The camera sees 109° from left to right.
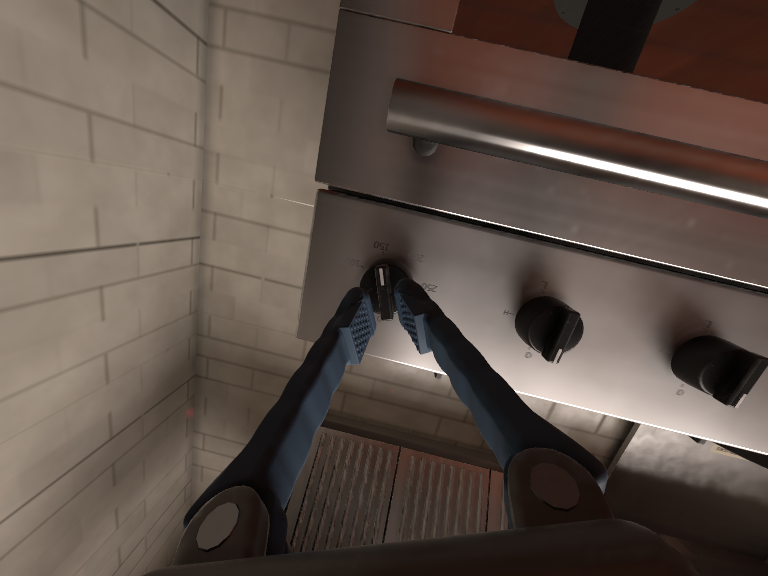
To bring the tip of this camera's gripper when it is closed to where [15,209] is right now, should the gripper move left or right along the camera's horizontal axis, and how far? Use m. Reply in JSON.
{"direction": "left", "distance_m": 0.697}

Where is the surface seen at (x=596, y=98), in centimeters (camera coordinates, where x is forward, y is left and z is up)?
(16.4, -12.8, 11.5)

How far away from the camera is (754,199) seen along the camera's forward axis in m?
0.12

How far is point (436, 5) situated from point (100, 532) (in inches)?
60.09

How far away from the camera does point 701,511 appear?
1067 mm

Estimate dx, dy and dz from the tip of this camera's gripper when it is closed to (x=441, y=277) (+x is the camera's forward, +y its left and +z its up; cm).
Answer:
(3.8, -4.5, 2.0)

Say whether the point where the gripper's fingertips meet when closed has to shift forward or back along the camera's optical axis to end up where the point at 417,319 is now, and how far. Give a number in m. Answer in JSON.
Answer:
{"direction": "back", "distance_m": 0.041}

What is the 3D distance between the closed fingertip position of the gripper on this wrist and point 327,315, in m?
0.07

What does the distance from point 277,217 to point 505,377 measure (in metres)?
0.93

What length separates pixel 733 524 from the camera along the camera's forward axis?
3.513 ft

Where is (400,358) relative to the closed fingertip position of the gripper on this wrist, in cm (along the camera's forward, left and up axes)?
(6.0, -1.4, -5.0)

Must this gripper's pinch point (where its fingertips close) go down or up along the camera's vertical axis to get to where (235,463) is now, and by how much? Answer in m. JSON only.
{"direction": "down", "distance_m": 0.041}

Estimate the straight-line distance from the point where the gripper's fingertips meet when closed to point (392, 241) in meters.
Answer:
0.06

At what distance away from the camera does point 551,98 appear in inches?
6.53

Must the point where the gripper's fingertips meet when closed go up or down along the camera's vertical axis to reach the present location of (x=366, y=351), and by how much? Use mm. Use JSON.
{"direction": "down", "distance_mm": 44}

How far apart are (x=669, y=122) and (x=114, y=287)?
106.9 cm

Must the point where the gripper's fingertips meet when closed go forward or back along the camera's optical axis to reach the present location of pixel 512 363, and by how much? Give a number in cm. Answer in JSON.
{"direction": "forward", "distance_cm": 5.2}

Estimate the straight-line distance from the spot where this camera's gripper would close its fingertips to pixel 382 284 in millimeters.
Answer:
16

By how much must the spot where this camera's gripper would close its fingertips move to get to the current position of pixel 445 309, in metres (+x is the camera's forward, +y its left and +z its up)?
(0.045, -0.050, -0.006)

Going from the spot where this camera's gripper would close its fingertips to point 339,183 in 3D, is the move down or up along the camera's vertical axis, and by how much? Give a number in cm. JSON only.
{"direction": "up", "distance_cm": 8.4}
